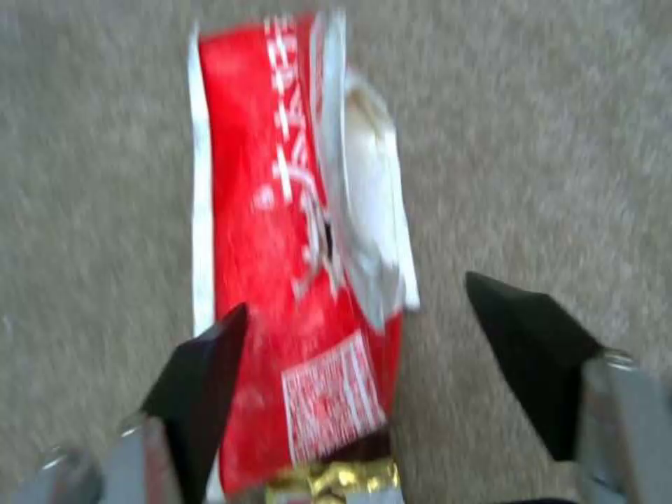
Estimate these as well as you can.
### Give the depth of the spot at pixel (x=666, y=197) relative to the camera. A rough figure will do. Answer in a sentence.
The spot at pixel (x=666, y=197) sits about 171 mm away.

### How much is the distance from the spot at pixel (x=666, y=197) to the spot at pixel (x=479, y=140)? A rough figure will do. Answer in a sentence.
That's roughly 98 mm.

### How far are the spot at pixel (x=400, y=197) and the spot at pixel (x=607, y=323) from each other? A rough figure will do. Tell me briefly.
Straight line: 99 mm.

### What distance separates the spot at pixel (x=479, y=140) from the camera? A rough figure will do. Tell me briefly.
About 170 mm from the camera.

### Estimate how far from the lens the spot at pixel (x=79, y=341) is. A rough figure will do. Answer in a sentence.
It's 137 mm away.

